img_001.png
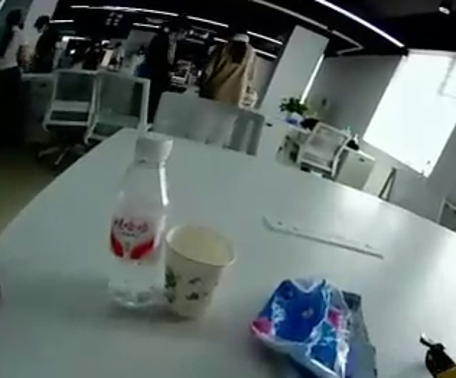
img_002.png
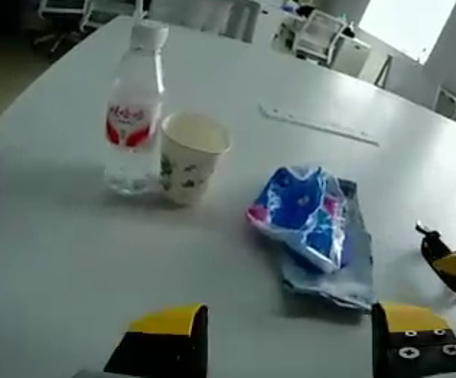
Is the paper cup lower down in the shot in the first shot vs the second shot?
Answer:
yes
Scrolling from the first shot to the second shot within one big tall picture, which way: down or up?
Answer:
down
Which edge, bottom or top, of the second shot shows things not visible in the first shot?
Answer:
bottom
